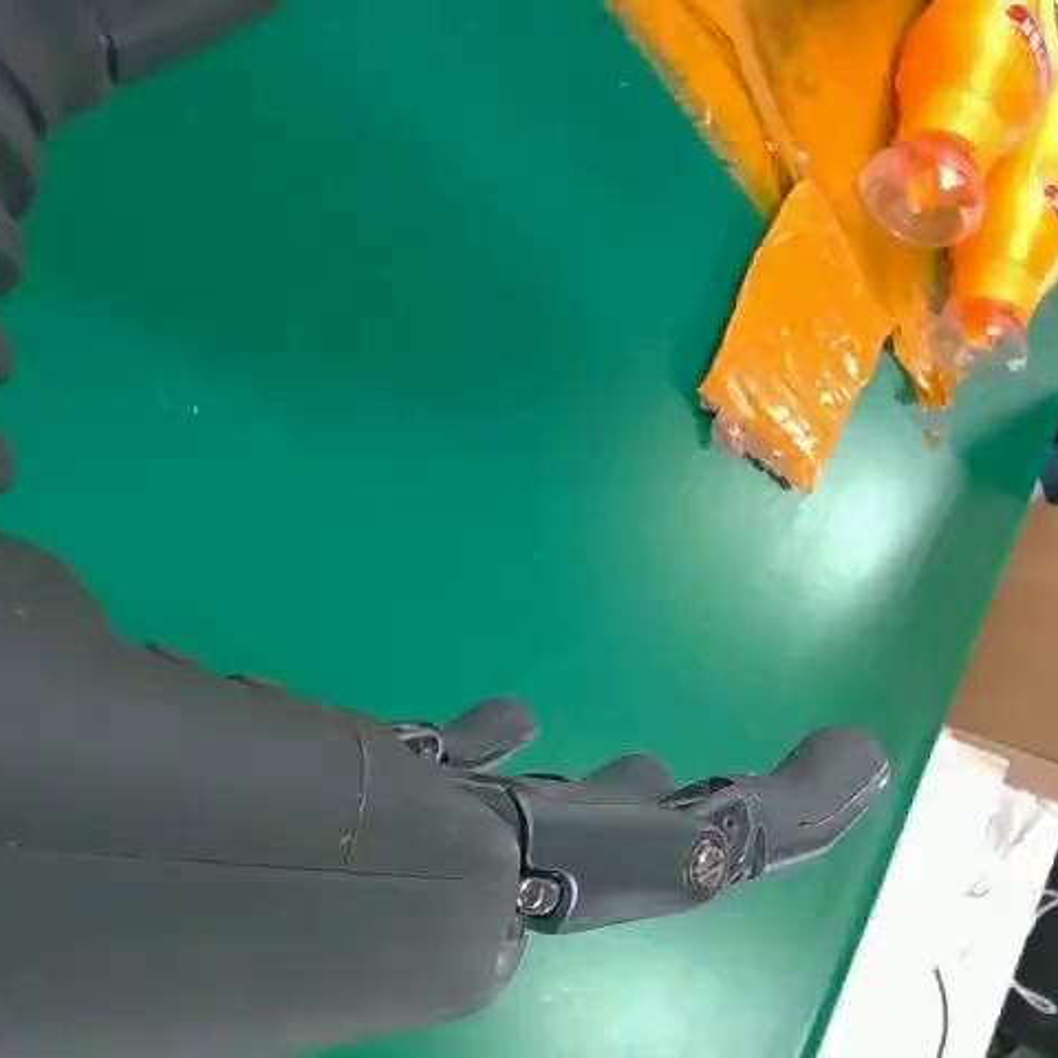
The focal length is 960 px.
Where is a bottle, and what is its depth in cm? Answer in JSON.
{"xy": [907, 177], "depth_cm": 45.7}
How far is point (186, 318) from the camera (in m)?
0.26
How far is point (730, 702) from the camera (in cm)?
52.3
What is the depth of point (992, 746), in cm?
75.6
